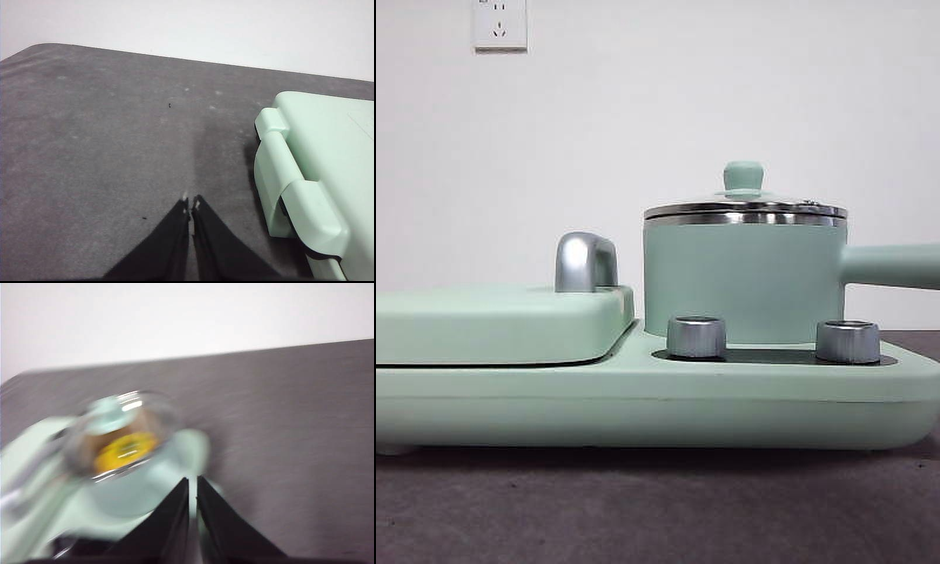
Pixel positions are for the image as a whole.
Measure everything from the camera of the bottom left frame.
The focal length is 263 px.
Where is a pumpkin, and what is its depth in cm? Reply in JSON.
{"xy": [124, 450], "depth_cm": 37.3}
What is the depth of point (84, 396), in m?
0.733
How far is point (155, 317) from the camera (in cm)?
73.1
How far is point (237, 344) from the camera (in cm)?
72.5
